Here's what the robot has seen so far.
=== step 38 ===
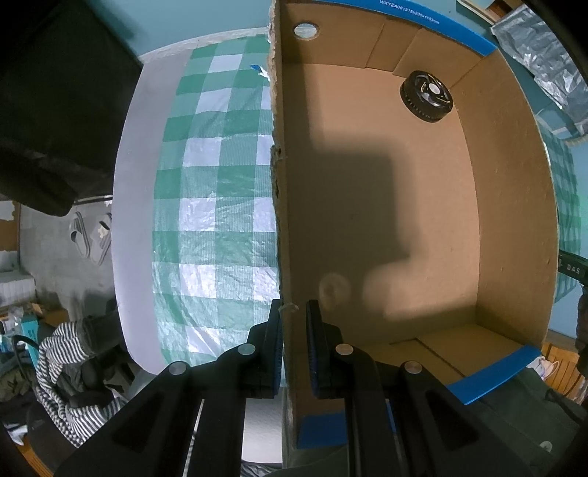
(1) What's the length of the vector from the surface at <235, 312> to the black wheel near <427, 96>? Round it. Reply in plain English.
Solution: The distance from the surface at <235, 312> to the black wheel near <427, 96> is 28cm.
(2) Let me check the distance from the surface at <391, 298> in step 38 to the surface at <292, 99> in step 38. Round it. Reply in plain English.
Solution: As the crow flies, the surface at <391, 298> in step 38 to the surface at <292, 99> in step 38 is 21cm.
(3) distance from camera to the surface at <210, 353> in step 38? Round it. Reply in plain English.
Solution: The surface at <210, 353> in step 38 lies at roughly 19cm from the camera.
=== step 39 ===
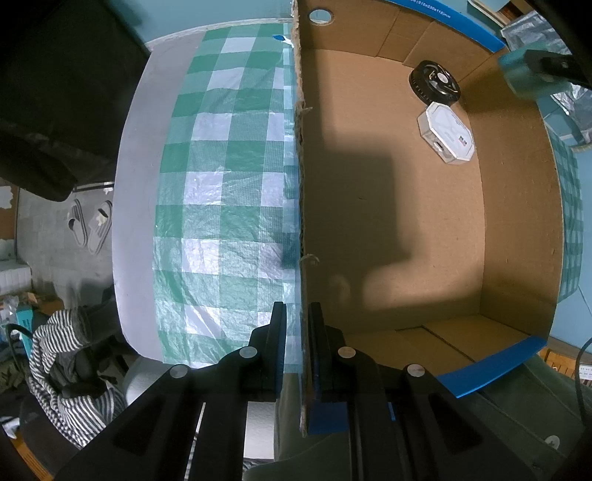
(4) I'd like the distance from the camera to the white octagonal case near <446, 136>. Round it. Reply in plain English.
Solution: Seen from the camera, the white octagonal case near <446, 136> lies at a depth of 16cm.
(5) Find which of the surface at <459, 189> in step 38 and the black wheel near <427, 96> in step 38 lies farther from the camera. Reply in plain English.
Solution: In terms of distance to the camera, between the surface at <459, 189> in step 38 and the black wheel near <427, 96> in step 38 the larger belongs to the surface at <459, 189> in step 38.
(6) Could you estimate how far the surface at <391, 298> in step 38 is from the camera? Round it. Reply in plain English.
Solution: The estimated depth of the surface at <391, 298> in step 38 from the camera is 19cm.
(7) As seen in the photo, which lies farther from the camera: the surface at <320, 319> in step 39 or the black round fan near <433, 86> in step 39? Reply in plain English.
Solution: Of the surface at <320, 319> in step 39 and the black round fan near <433, 86> in step 39, the one farther from the camera is the black round fan near <433, 86> in step 39.
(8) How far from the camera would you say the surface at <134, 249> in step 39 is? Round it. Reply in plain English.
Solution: From where the picture was taken, the surface at <134, 249> in step 39 is about 18cm away.
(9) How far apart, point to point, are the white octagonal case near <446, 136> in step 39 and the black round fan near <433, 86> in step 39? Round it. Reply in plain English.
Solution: The Euclidean distance from the white octagonal case near <446, 136> in step 39 to the black round fan near <433, 86> in step 39 measures 6cm.
